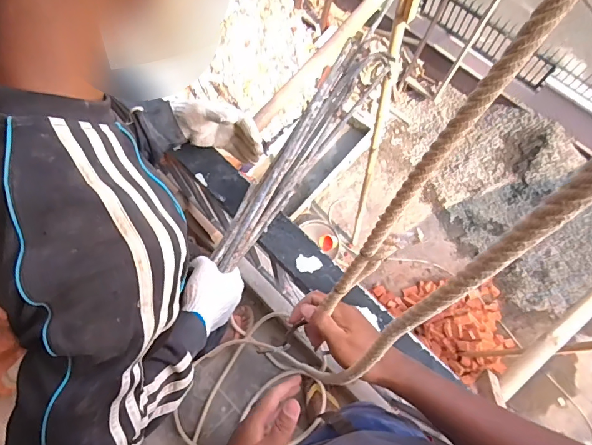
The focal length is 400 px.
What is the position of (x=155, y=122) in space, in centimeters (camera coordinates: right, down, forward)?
(-22.2, -15.6, 61.9)

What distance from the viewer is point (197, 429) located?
4.363 ft

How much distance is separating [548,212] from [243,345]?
4.337ft

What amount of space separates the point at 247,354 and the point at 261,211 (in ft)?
3.071

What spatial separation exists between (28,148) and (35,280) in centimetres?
9.2

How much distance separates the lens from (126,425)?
364 mm

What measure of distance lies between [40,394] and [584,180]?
0.364 m

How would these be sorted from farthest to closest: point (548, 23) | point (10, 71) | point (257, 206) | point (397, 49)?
point (397, 49), point (257, 206), point (10, 71), point (548, 23)

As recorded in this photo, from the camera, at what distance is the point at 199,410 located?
1350mm

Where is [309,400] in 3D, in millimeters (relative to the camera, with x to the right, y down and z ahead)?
(42, 586, 1329)

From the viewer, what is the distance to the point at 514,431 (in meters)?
0.404

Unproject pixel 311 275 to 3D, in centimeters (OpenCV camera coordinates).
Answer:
(2.2, 8.0, 60.6)

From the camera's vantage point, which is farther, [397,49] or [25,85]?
[397,49]

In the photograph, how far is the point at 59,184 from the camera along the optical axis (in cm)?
27.0

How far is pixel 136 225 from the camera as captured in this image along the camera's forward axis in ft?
0.938

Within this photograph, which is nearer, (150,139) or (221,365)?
(150,139)

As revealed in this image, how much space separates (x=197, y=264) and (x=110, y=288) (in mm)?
300

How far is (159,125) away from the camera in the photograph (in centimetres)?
62.1

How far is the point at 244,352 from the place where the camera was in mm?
1398

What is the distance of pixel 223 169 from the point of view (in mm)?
656

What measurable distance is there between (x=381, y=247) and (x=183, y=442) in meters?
1.257

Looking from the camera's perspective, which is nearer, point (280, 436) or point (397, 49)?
point (280, 436)

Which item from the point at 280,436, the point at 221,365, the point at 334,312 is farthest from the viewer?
the point at 221,365
